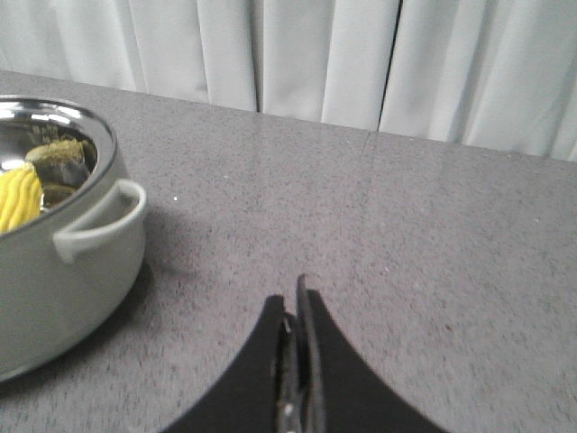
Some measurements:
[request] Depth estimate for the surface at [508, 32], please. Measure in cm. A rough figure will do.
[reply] I'd say 56 cm.
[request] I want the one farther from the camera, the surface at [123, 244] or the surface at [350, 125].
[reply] I think the surface at [350, 125].
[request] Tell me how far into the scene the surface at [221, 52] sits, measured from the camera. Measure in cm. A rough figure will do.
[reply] That's 69 cm.
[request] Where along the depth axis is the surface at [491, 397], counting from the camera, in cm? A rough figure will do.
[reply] The depth is 33 cm.
